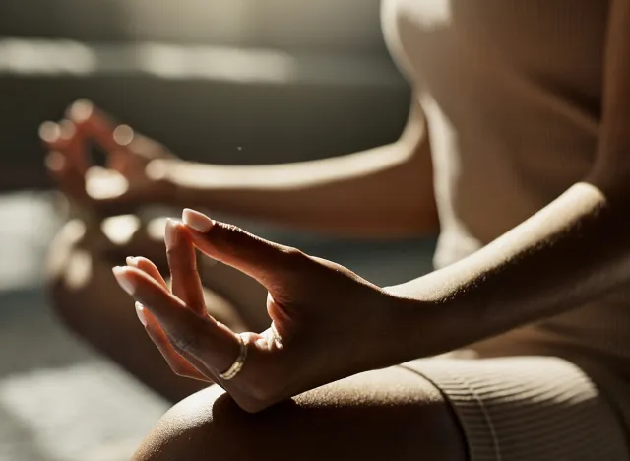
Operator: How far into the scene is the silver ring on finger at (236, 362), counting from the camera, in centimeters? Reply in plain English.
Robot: Along the camera's viewing axis, the silver ring on finger at (236, 362) is 58.2 cm out.
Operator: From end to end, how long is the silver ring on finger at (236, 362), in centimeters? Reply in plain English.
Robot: Tip to tip, the silver ring on finger at (236, 362) measures about 1.9 cm.
